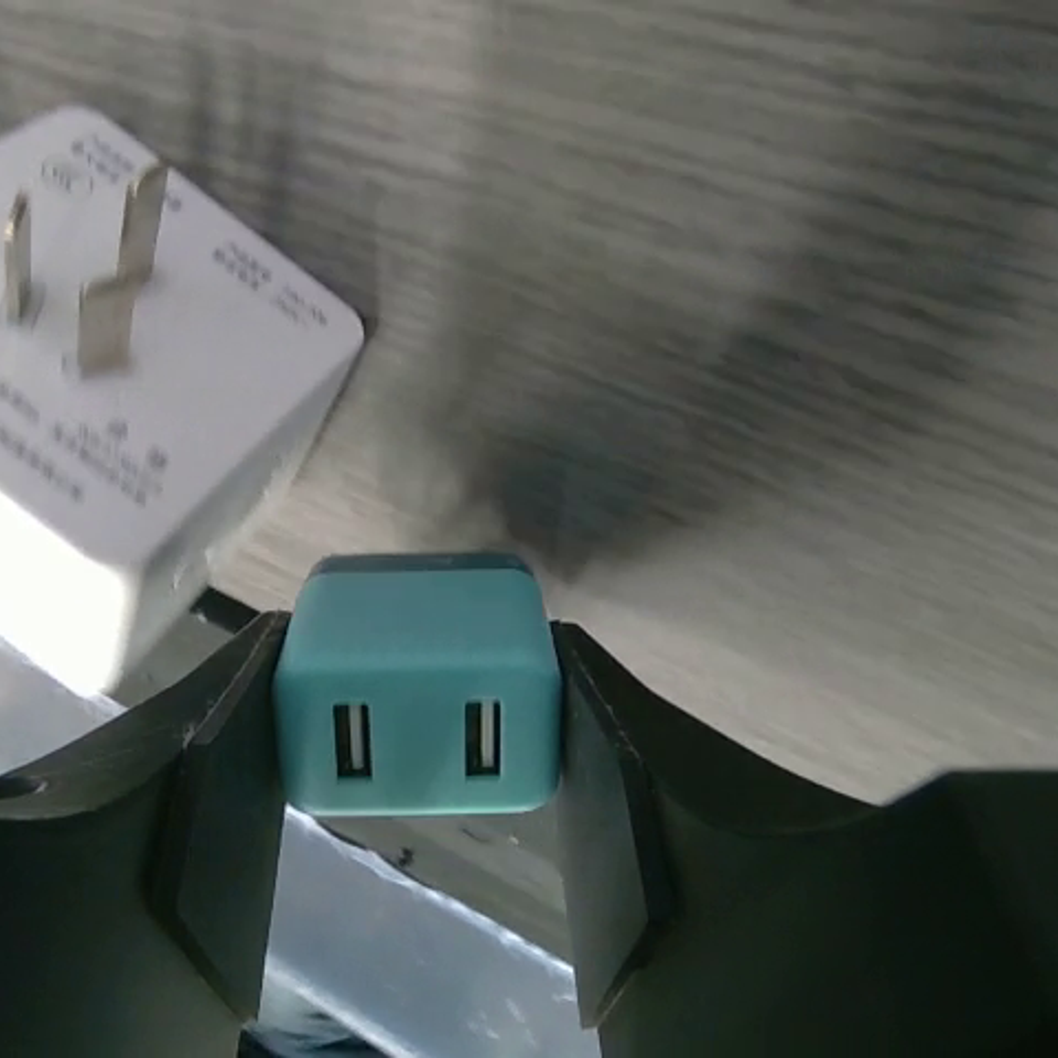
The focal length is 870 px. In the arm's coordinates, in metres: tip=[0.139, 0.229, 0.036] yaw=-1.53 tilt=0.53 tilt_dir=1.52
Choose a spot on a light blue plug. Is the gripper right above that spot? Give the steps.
Light blue plug: at (419, 682)
Where the gripper would land: (489, 542)
Error right in the image ≈ 0.012 m, ignoring height (the point only appears left of the landing spot because of the viewpoint)
Error up in the image ≈ 0.023 m, ignoring height (the point only appears below the landing spot because of the viewpoint)
Image right, in the arm's axes = (cos(yaw), sin(yaw)) = (cos(-1.53), sin(-1.53)) = (0.041, -0.999)
Image up, in the arm's axes = (-sin(yaw), cos(yaw)) = (0.999, 0.041)
Move = error right × image right + error up × image up = 0.012 × (0.041, -0.999) + 0.023 × (0.999, 0.041) = (0.023, -0.011) m
Target = tip + move = (0.139, 0.229) + (0.023, -0.011) = (0.162, 0.218) m
Distance to move = √(0.023² + (-0.011)²) = 0.025 m
Lined up (within 0.02 m)? 0.025 ≥ 0.02, so no
